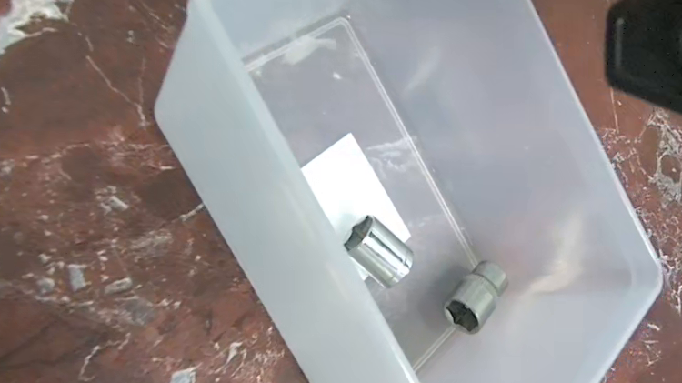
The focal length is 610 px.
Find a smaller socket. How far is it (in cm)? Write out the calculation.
Location: (474, 297)
Edges: (457, 325), (496, 264)
Size in the image = √((496 − 457)² + (325 − 264)²) = 72 px
Actual size ≈ 2.8 cm
Distance from the camera = focal length × actual size ÷ size in the image = 610 × 2.8 ÷ 72 = 23.7 cm
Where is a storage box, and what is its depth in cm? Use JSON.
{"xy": [365, 29], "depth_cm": 24.6}
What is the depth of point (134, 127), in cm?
19.5
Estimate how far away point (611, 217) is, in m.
0.210
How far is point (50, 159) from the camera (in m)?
0.180
